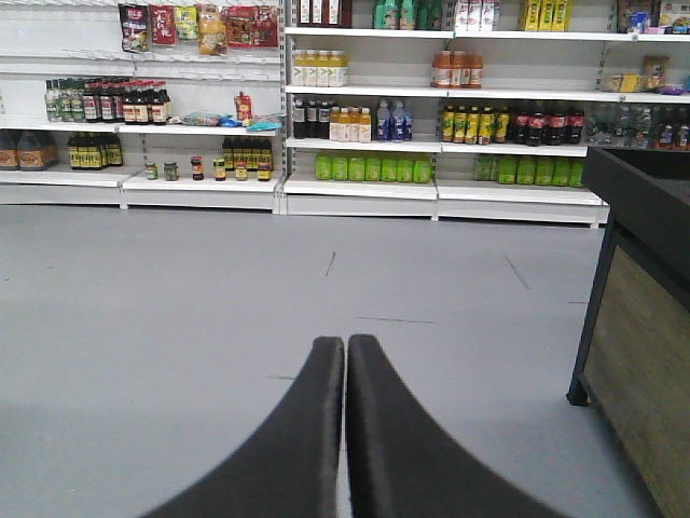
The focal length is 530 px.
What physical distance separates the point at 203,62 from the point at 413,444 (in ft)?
11.033

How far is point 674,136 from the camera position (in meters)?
2.858

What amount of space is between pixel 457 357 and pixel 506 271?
0.775 m

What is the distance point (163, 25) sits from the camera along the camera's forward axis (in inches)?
120.11

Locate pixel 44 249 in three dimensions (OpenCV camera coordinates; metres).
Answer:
(-1.400, 0.031, 2.524)

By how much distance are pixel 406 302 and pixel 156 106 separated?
6.104ft

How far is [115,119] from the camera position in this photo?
121.68 inches

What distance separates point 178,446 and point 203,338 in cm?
51.6

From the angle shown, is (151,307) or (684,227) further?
(151,307)

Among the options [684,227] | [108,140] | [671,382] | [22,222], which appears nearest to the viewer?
[684,227]

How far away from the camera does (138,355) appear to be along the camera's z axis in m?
1.735

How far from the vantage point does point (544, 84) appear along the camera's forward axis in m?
3.068

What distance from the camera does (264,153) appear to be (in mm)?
3174

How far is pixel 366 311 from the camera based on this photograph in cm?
203.3

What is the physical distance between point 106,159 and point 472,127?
7.279 feet

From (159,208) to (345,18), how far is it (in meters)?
1.489

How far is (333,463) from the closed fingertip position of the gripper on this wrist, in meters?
0.049

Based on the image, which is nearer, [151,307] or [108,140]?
[151,307]

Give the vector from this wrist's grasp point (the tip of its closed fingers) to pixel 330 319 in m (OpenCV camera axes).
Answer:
(-0.047, 0.255, 1.848)

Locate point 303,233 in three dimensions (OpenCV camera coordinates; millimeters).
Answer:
(-208, -49, 2789)

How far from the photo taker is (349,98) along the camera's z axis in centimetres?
310.8

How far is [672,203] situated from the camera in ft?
3.234

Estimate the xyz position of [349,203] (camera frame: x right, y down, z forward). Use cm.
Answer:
(3.8, -22.5, 302.2)

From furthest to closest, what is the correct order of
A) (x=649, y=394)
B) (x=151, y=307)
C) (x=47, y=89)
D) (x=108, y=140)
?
(x=108, y=140) > (x=47, y=89) > (x=151, y=307) > (x=649, y=394)

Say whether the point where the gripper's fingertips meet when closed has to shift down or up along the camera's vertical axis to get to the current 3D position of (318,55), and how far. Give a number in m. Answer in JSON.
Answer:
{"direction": "up", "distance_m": 1.024}

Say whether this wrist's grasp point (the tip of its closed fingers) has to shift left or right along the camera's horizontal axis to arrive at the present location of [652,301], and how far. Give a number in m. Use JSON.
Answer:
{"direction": "right", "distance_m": 0.666}
